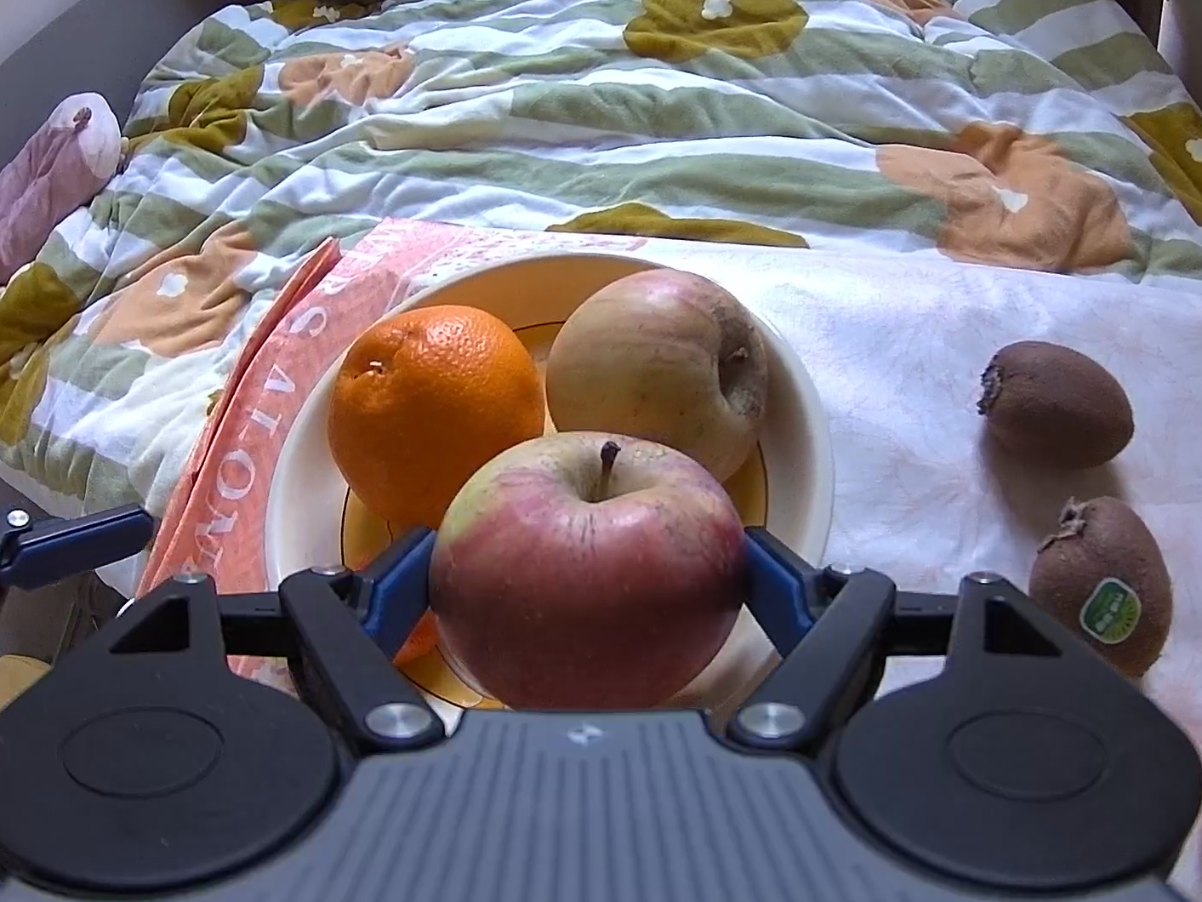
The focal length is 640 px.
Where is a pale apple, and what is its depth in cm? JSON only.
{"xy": [589, 563], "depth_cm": 10.4}
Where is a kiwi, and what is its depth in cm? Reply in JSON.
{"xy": [1052, 406], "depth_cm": 18.1}
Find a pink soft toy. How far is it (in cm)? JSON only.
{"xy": [65, 164], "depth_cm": 69.0}
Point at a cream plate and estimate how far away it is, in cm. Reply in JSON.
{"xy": [783, 487], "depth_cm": 19.4}
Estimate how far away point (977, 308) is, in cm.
24.6
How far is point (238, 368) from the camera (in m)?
0.286
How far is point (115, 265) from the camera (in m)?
0.712
